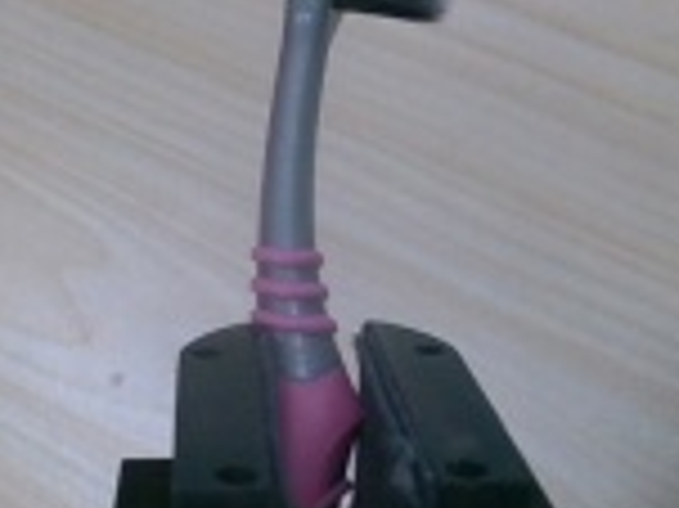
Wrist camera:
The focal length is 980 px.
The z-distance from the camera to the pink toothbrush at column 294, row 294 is 9.5 cm.
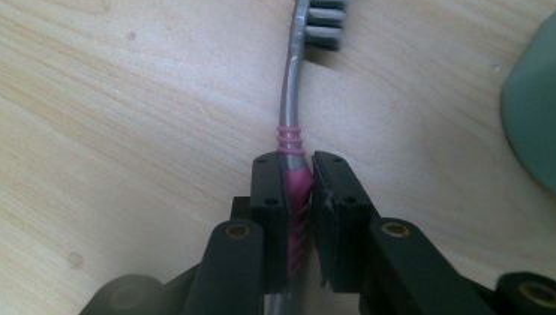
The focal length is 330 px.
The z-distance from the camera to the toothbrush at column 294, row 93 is 10.8 cm.
